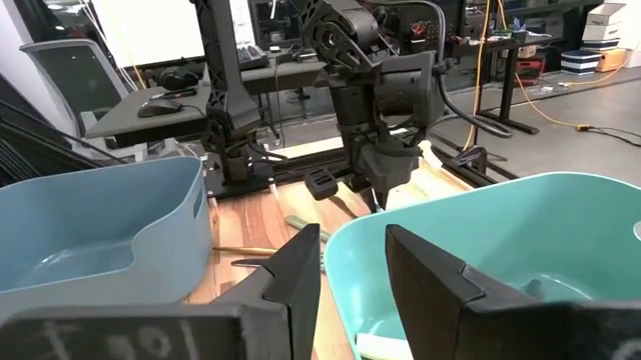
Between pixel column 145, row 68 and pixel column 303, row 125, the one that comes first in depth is pixel column 145, row 68.
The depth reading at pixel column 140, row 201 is forty-seven centimetres.
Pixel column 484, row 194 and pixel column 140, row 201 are forty-five centimetres apart.
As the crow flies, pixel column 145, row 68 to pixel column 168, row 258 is two hundred eighty-eight centimetres.
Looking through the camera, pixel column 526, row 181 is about thirty centimetres away.
